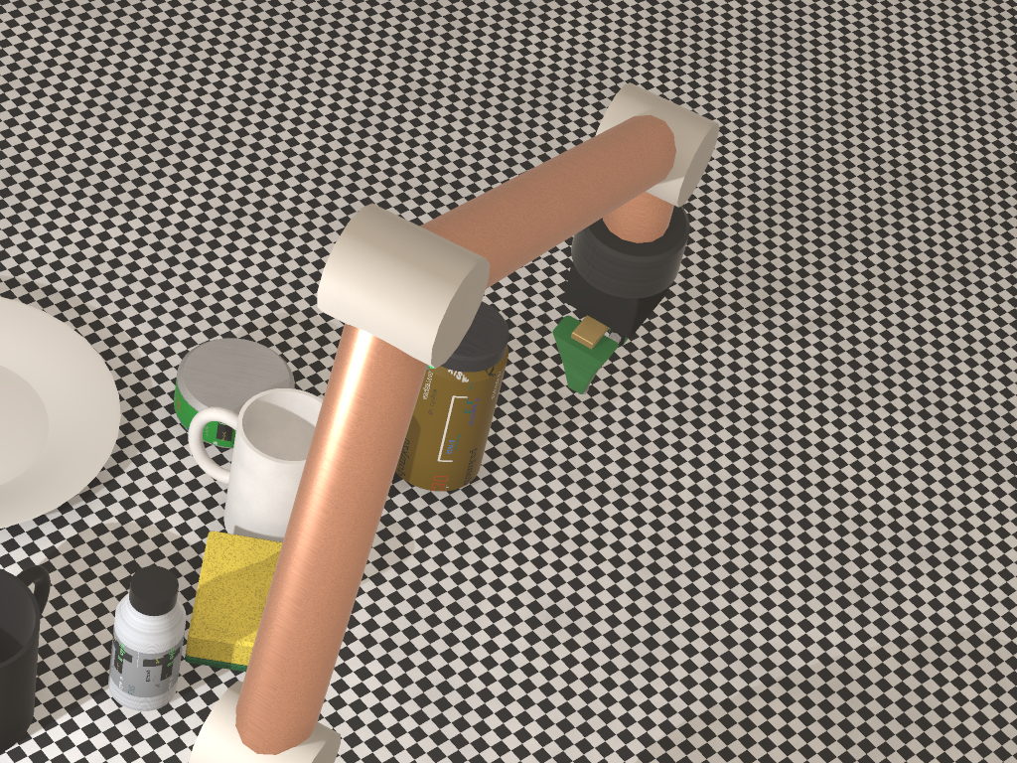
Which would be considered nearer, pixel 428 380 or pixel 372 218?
pixel 372 218

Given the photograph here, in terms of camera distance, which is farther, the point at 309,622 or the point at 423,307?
the point at 309,622

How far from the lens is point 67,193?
1902mm

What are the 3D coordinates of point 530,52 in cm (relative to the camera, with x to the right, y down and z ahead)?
(2.0, -29.0, 213.4)

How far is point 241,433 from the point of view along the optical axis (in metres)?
1.624

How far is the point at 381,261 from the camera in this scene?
115.9cm

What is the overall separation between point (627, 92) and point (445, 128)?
1.664 ft

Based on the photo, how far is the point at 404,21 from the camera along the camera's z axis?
83.97 inches

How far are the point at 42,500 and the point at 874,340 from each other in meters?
0.688

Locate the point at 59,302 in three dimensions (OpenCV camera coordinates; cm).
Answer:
(-33.6, -5.9, 181.7)

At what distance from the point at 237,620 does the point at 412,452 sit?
0.198 metres

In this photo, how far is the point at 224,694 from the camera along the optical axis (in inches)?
53.07

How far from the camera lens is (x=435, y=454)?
5.632ft

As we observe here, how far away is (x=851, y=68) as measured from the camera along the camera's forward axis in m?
2.203

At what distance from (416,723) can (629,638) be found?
17.4 centimetres

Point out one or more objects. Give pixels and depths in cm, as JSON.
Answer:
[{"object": "can", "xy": [225, 381], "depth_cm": 174.2}, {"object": "bottle", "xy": [147, 641], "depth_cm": 152.2}]

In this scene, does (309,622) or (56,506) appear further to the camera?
(56,506)

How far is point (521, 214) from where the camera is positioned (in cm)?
128.5
